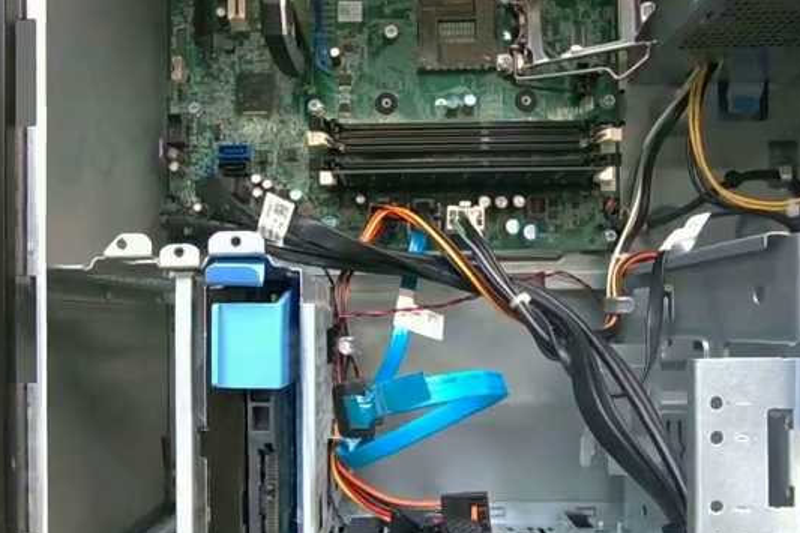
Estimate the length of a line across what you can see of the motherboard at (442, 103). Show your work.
True span ~ 24.2 cm
Opposite edges: (170, 103), (619, 103)
Span in the image = 619 - 170 = 449 px
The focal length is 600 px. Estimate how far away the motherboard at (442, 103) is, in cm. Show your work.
Depth = focal length * true span / span in the image = 600 * 24.2 / 449 = 32.3 cm
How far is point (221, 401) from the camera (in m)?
0.187
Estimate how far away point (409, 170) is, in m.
0.291
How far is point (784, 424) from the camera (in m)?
0.170
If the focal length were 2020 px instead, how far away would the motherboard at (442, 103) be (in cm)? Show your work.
Depth = focal length * true span / span in the image = 2020 * 24.2 / 449 = 108.9 cm
